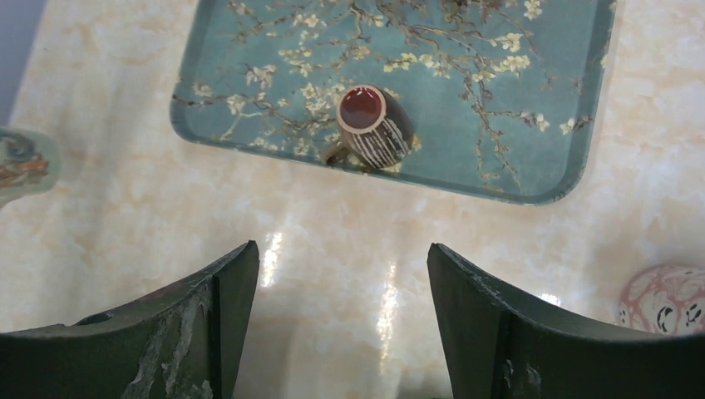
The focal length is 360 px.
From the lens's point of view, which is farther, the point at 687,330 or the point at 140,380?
the point at 687,330

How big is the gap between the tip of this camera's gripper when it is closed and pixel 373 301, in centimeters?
22.7

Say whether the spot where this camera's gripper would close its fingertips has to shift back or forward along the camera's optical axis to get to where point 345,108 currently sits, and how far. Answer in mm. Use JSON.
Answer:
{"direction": "forward", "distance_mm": 146}

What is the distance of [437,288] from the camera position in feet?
0.446

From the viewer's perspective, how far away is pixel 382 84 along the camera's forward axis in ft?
1.243

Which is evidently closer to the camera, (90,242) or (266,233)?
(266,233)

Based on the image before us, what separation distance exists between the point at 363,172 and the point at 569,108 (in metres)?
0.204

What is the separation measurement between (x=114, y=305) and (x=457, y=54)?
0.492 meters

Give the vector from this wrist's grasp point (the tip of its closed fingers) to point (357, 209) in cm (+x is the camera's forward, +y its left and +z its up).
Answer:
(22.7, -0.8, 1.2)

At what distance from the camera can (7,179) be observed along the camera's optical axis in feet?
1.238

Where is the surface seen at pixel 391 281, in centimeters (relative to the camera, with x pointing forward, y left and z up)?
(35.8, -3.8, -7.9)

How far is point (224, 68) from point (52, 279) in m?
0.357

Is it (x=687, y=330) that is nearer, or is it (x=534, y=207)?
(x=687, y=330)

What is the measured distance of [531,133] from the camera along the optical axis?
0.337 meters

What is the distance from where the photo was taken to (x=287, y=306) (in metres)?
0.382

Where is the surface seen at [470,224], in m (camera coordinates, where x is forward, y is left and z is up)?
(0.346, -0.114, -0.021)

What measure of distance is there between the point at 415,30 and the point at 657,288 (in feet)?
1.027

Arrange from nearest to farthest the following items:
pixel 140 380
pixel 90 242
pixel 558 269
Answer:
pixel 140 380, pixel 558 269, pixel 90 242

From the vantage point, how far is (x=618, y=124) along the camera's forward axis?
0.324 meters

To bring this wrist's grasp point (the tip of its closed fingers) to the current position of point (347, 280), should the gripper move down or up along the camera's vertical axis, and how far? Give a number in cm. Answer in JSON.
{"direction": "down", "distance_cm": 6.0}

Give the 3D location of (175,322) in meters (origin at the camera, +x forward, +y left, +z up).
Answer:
(0.078, 0.039, -0.026)

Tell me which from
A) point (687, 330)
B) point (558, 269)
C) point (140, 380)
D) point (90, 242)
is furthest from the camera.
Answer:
point (90, 242)

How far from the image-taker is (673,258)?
0.988ft

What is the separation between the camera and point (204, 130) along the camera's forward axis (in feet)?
1.413

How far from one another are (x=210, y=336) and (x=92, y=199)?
1.569 ft

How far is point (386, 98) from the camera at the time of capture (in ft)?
0.960

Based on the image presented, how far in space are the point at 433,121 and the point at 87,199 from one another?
0.450 metres
